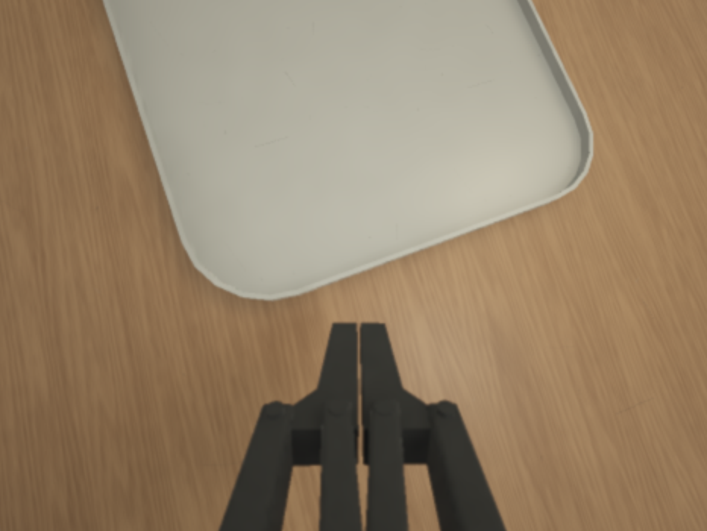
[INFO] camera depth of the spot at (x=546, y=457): 0.182 meters
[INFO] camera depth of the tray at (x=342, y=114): 0.199 meters
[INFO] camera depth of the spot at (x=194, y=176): 0.185 meters
